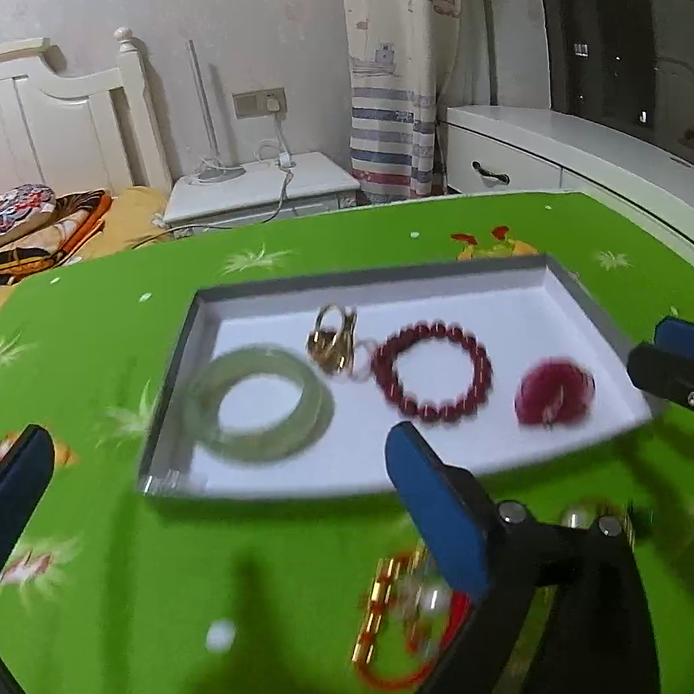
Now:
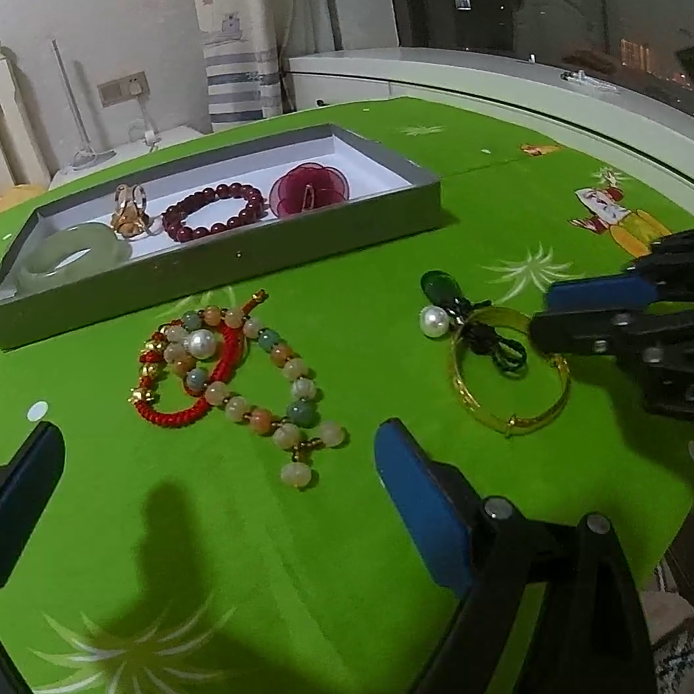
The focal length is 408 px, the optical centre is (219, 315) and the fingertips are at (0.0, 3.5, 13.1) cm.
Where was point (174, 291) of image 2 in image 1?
[405, 513]
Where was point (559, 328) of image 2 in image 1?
out of view
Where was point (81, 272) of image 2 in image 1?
[279, 448]
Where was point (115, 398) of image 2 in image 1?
[326, 647]
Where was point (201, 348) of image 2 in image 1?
[433, 610]
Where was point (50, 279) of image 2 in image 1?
[239, 449]
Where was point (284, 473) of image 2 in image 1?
out of view
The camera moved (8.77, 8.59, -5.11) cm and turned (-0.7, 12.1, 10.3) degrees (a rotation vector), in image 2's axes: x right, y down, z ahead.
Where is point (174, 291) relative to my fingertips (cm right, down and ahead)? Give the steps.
Same point in image 1: (405, 513)
Lens distortion: too large to triangulate
Depth by eye ≈ 22.5 cm
Right of the camera = (x - centre x) · depth / focal length = (174 - 219) · 22.5 / 408 = -2.5 cm
Down from the camera = (y - centre y) · depth / focal length = (291 - 315) · 22.5 / 408 = -1.3 cm
Offset = (right, down, depth) - fingertips = (-2.5, -1.3, 22.5) - (0.0, 3.5, 13.1) = (-2.5, -4.8, 9.4) cm
Between the fingers? no
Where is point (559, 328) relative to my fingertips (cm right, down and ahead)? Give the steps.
Same point in image 1: out of view, so can't triangulate
Depth by eye ≈ 11.9 cm
Right of the camera ≈ 13.4 cm
Down from the camera ≈ 0.5 cm
Offset = (right, down, depth) - fingertips = (13.4, 0.5, 11.9) - (0.0, 3.5, 13.1) = (13.4, -3.0, -1.2) cm
Between the fingers? no
